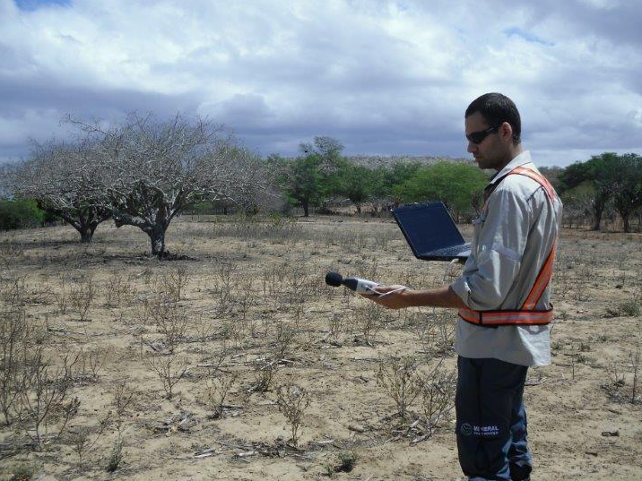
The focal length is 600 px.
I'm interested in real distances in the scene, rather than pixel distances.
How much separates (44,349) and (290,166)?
45169mm

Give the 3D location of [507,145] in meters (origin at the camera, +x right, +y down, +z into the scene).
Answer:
(0.67, -0.34, 2.14)

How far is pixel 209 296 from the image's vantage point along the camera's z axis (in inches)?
351

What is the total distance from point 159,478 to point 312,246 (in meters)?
14.6

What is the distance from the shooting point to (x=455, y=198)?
1653 inches

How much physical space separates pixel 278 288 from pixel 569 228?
31.2m

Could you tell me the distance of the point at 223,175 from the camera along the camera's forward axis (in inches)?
559

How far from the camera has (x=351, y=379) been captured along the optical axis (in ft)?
16.7

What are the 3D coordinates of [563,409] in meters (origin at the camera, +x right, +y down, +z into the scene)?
(1.79, 1.25, 4.40)

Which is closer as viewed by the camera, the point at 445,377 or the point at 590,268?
the point at 445,377

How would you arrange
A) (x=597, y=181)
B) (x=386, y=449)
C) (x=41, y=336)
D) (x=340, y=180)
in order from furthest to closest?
(x=340, y=180), (x=597, y=181), (x=41, y=336), (x=386, y=449)

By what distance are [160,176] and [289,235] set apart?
818 centimetres

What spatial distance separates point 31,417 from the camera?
4.04 m

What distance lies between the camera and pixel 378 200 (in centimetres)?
5433

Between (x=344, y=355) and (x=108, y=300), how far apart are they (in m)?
3.89

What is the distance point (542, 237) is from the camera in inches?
79.6

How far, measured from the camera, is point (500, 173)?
2.09 metres

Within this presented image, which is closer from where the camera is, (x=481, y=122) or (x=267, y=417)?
(x=481, y=122)

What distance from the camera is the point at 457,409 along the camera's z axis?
2.18 meters

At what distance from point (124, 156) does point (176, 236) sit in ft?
32.8

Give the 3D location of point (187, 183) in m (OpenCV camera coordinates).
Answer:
(-3.04, -1.31, 13.84)

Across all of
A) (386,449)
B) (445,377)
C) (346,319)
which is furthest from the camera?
(346,319)

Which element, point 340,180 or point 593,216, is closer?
point 593,216
